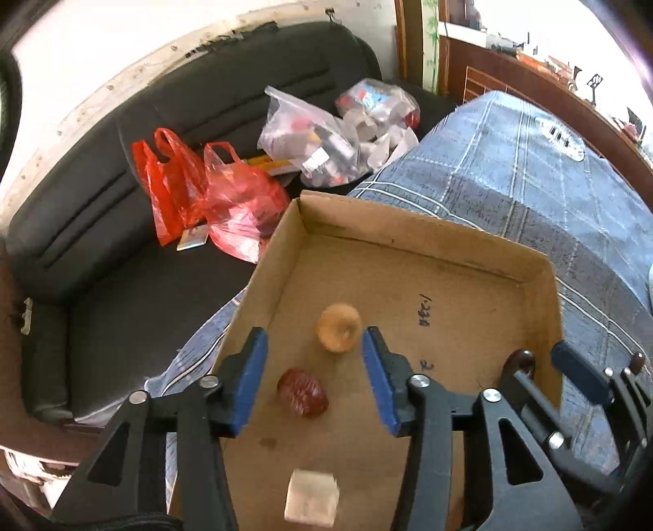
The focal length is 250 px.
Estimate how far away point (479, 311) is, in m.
0.150
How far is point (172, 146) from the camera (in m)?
0.600
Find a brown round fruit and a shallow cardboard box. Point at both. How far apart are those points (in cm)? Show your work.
Brown round fruit: at (338, 329), depth ≈ 13.6 cm
Shallow cardboard box: at (379, 259), depth ≈ 17.6 cm
Offset in the image plane ≈ 5.2 cm
Depth offset = 17.6 - 13.6 = 4.0 cm
Straight-line distance = √(offset in the image plane² + depth offset²) = √(5.2² + 4.0²) = 6.6 cm
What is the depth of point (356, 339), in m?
0.141
